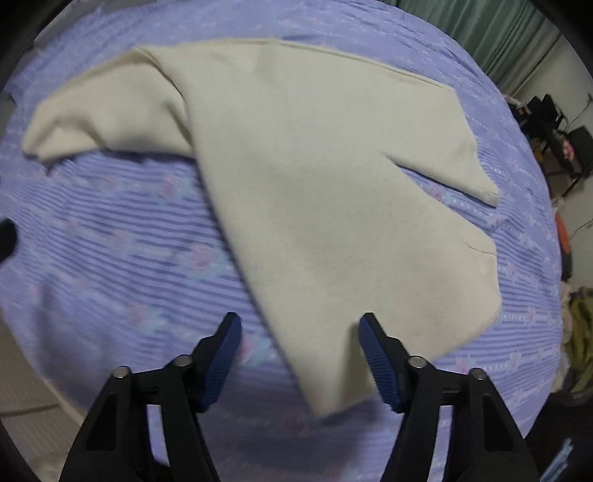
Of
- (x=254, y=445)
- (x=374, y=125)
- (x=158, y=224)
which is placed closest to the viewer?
(x=254, y=445)

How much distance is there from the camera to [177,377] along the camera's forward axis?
0.209ft

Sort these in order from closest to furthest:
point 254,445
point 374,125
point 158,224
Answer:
point 254,445
point 158,224
point 374,125

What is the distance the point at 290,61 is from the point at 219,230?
241 mm

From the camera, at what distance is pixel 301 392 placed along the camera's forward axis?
134mm

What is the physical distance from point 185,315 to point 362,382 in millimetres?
126

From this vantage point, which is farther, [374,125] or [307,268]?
[374,125]

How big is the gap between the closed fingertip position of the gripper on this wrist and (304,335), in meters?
0.016

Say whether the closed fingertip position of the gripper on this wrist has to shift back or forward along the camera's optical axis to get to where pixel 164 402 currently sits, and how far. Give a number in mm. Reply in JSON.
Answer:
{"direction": "back", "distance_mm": 78}

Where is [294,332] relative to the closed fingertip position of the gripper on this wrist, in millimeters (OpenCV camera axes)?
(-4, 12, 7)

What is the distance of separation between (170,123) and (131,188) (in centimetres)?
6.9

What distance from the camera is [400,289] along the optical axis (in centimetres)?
14.1

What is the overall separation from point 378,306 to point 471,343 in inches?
4.02

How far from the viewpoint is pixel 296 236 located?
148mm

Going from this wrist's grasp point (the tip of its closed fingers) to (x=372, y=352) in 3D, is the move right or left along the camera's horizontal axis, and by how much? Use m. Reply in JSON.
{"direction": "right", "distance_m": 0.033}

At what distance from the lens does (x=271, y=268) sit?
0.143m

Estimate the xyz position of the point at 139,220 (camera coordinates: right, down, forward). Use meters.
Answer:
(-0.132, -0.028, 0.155)

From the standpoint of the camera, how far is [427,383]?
6.0cm

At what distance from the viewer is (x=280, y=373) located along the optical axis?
136mm

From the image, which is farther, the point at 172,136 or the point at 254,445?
the point at 172,136

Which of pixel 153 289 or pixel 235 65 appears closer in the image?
pixel 153 289

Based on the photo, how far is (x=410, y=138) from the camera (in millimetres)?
191

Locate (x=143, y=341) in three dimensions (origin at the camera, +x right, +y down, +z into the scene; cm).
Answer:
(-11.5, 6.5, 13.2)

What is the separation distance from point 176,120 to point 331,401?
0.259 m

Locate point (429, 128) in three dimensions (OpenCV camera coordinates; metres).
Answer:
(0.149, -0.143, 0.201)

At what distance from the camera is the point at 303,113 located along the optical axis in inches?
7.29

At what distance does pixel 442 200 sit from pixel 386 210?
7.5cm
